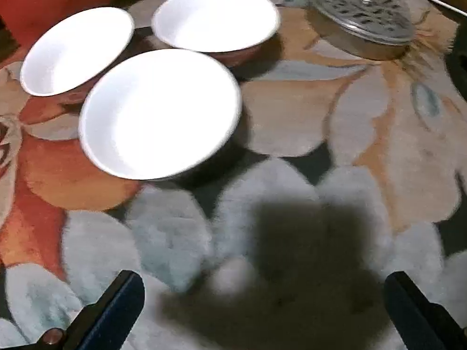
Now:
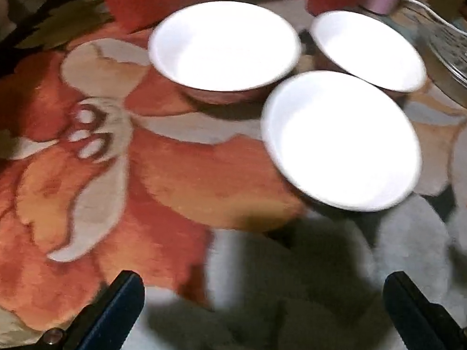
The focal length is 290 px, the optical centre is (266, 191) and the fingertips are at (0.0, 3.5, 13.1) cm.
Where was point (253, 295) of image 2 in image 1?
[94, 265]
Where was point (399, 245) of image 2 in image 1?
[244, 214]
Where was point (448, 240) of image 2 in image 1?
[317, 204]
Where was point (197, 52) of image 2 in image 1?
[65, 62]
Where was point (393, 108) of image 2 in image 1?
[217, 69]
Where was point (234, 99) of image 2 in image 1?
[80, 97]
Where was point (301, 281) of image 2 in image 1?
[134, 253]
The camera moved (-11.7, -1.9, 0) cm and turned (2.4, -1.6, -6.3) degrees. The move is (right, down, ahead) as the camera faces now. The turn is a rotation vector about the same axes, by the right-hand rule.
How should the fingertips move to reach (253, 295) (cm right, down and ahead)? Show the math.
Same point in image 1: (94, 265)
Lens distortion: too large to triangulate
Estimated depth ~ 18.2 cm
Right of the camera ~ -0.9 cm
Down from the camera ~ 6.8 cm
From the fingertips = (right, down, depth) - fingertips = (-0.9, 6.8, 18.2) - (0.0, 3.5, 13.1) = (-0.9, 3.3, 5.1) cm
Between the fingers? no
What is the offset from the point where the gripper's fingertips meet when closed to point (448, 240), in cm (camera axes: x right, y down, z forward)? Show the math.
Same point in image 1: (317, 204)
Lens distortion: too large to triangulate
Estimated depth ~ 21.7 cm
Right of the camera ~ 16.1 cm
Down from the camera ~ 4.3 cm
From the fingertips = (right, down, depth) - fingertips = (16.1, 4.3, 21.7) - (0.0, 3.5, 13.1) = (16.1, 0.8, 8.6) cm
Between the fingers? no
